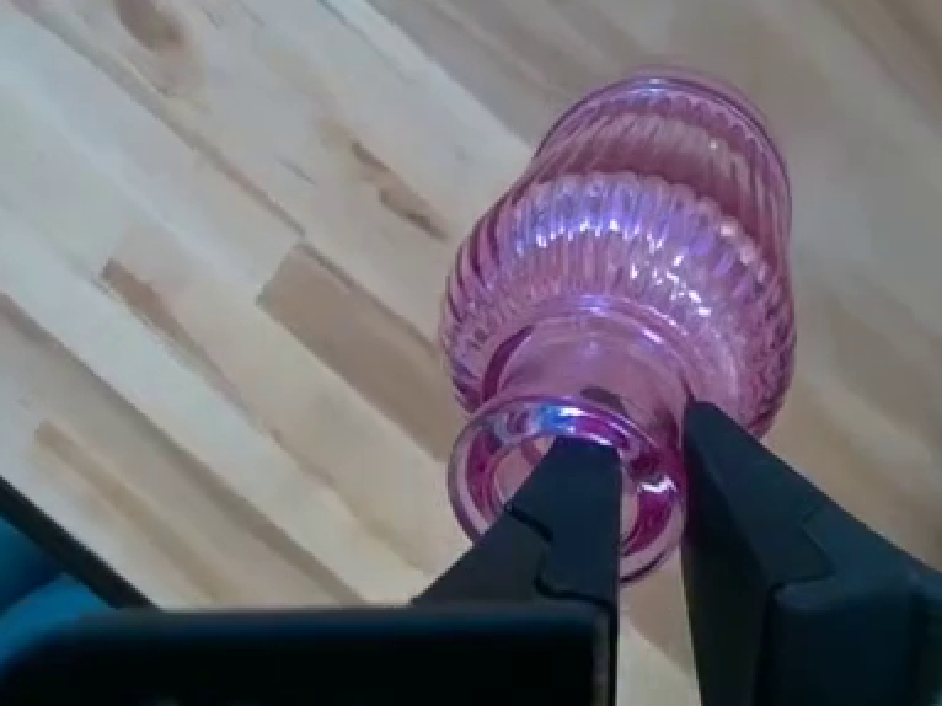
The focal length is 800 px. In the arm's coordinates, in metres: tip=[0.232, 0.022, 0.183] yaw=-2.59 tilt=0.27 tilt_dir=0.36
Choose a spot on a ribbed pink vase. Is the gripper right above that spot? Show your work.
Ribbed pink vase: pixel (618, 284)
Spot straight below the gripper: (644, 441)
Gap right in the image ≈ -0.006 m
Gap up in the image ≈ 0.018 m
Image right, in the arm's axes = (cos(yaw), sin(yaw)) = (cos(-2.59), sin(-2.59)) = (-0.852, -0.524)
Image up, in the arm's axes = (-sin(yaw), cos(yaw)) = (0.524, -0.852)
Move = gap right × image right + gap up × image up = -0.006 × (-0.852, -0.524) + 0.018 × (0.524, -0.852) = (0.015, -0.012) m
Goal = tip + move = (0.232, 0.022) + (0.015, -0.012) = (0.247, 0.010) m
Length of the move = √(0.015² + (-0.012)²) = 0.019 m
Lined up (within 0.02 m)? 0.019 < 0.02, so yes
